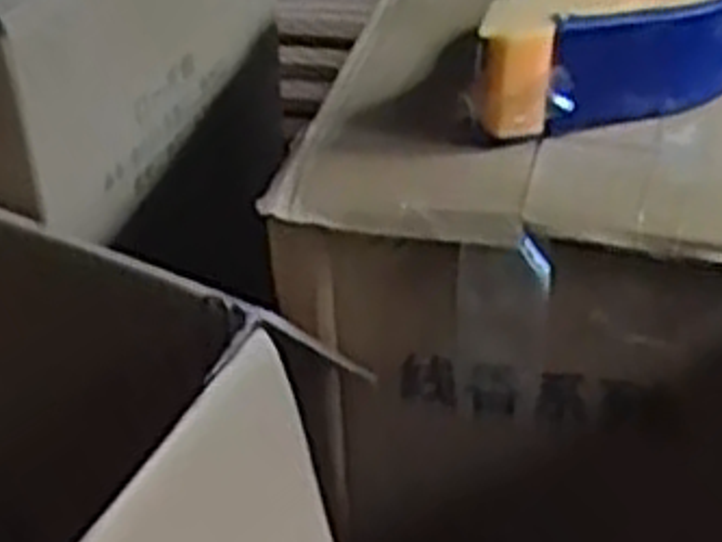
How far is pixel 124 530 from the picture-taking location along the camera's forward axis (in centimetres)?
50.9

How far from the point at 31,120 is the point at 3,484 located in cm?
23.3

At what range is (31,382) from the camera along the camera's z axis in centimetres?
80.2

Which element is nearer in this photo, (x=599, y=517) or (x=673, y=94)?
(x=673, y=94)

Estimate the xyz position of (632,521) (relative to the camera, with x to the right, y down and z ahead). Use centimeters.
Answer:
(14.8, 13.7, 77.3)

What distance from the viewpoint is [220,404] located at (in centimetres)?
55.0

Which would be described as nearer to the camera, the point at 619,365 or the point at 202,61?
the point at 619,365

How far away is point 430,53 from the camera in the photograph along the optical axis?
2.628 ft

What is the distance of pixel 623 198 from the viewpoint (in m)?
0.663

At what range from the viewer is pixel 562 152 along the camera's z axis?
688 mm

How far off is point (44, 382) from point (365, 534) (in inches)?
8.20

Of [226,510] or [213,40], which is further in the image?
[213,40]

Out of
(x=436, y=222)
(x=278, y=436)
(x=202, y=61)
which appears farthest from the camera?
(x=202, y=61)

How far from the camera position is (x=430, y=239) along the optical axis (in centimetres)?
67.3

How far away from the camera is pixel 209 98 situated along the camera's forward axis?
99.7 cm

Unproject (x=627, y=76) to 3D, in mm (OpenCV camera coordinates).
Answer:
(132, -96, 686)

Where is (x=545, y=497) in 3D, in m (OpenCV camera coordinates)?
(0.102, 0.126, 0.779)

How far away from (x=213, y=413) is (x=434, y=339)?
0.200 meters

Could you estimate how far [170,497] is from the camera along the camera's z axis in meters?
0.524

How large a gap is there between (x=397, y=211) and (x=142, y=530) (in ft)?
0.742

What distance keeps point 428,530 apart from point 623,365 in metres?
0.176

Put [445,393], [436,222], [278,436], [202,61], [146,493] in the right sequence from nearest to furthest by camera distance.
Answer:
[146,493] → [278,436] → [436,222] → [445,393] → [202,61]

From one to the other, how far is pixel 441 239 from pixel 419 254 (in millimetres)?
18
